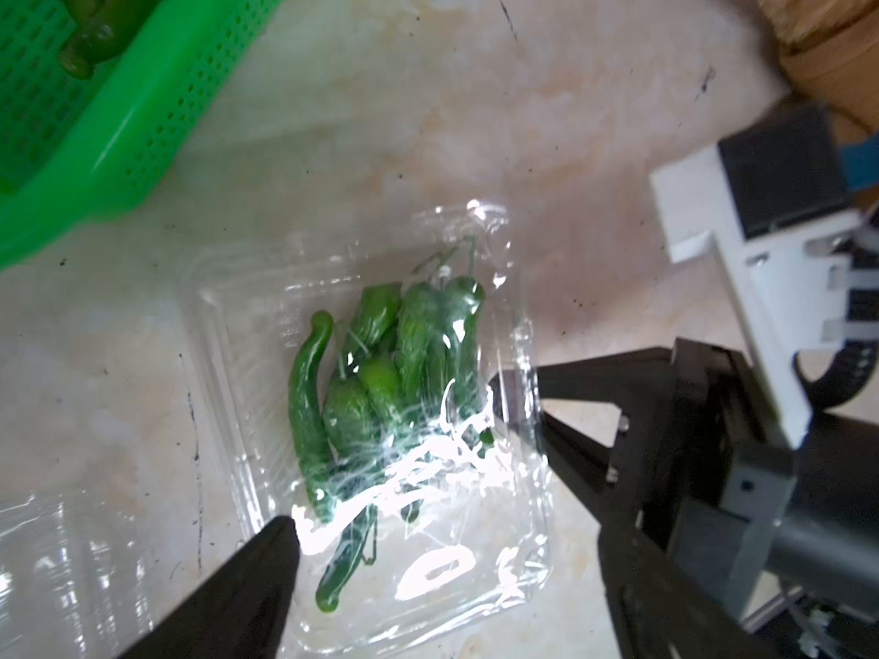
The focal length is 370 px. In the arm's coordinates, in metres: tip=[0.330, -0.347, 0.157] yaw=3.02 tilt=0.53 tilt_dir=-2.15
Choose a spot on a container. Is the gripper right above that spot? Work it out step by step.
Container: at (463, 564)
Where the gripper would land: (401, 443)
Error right in the picture: about 0.052 m
Error up in the picture: about -0.100 m
Picture right, in the arm's axes = (cos(yaw), sin(yaw)) = (cos(3.02), sin(3.02)) = (-0.993, 0.121)
Picture up, in the arm's axes = (-sin(yaw), cos(yaw)) = (-0.121, -0.993)
Move = error right * picture right + error up * picture up = 0.052 * (-0.993, 0.121) + (-0.100) * (-0.121, -0.993) = (-0.040, 0.106) m
Goal = tip + move = (0.330, -0.347) + (-0.040, 0.106) = (0.290, -0.241) m
Distance to move = sqrt((-0.040)^2 + 0.106^2) = 0.113 m
Lined up (within 0.02 m)? 0.113 >= 0.02, so no
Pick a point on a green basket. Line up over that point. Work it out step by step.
Green basket: at (75, 143)
Where the gripper would land: (401, 443)
Error right in the picture: about -0.102 m
Error up in the picture: about 0.103 m
Picture right, in the arm's axes = (cos(yaw), sin(yaw)) = (cos(3.02), sin(3.02)) = (-0.993, 0.121)
Picture up, in the arm's axes = (-sin(yaw), cos(yaw)) = (-0.121, -0.993)
Move = error right * picture right + error up * picture up = -0.102 * (-0.993, 0.121) + 0.103 * (-0.121, -0.993) = (0.089, -0.115) m
Goal = tip + move = (0.330, -0.347) + (0.089, -0.115) = (0.419, -0.462) m
Distance to move = sqrt(0.089^2 + (-0.115)^2) = 0.145 m
Already lined up (within 0.02 m)? 0.145 >= 0.02, so no
